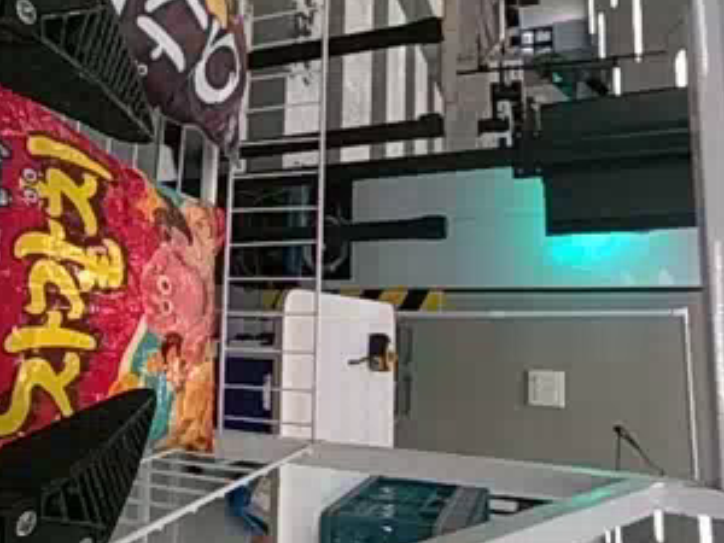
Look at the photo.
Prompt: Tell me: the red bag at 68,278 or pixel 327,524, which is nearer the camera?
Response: red bag at 68,278

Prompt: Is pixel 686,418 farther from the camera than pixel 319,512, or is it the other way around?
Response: pixel 686,418

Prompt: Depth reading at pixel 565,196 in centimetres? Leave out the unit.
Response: 125.9

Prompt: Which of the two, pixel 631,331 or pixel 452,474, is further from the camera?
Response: pixel 631,331

